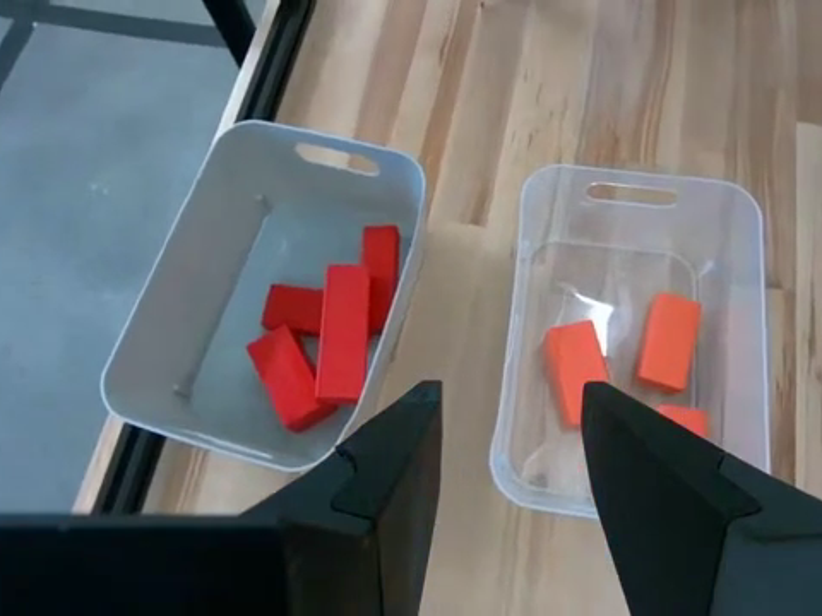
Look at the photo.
Input: If the white bin at <279, 211> were pushed sideways toward the image's nearest edge, would it go right or left?
Output: left
Input: Which side edge, right or left, would the white bin at <279, 211> leave the frame through if it took the shortest horizontal path out?
Output: left
